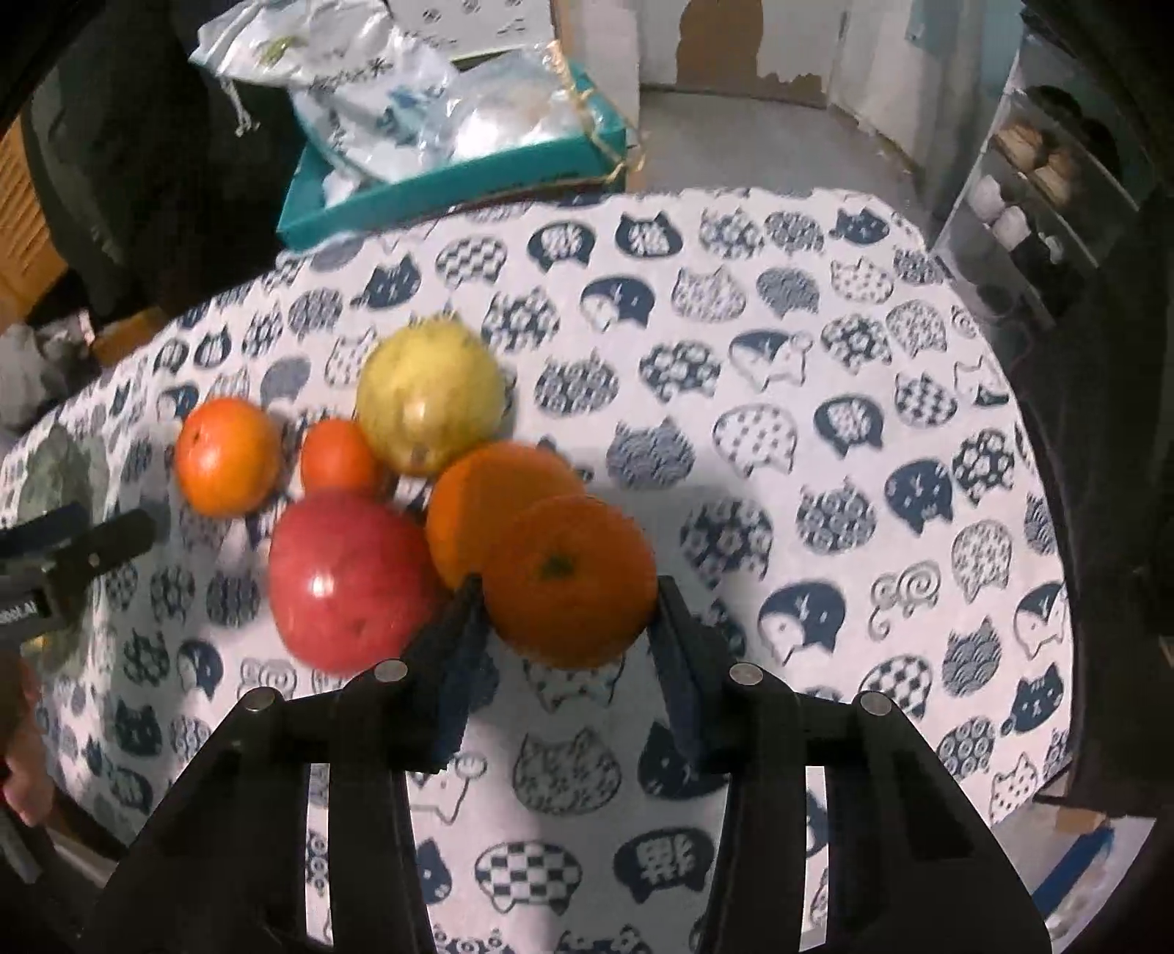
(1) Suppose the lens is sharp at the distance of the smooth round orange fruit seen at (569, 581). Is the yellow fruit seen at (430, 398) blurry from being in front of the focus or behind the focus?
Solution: Behind the focus
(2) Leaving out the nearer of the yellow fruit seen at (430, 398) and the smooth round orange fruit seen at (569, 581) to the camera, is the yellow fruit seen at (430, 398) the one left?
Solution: Yes
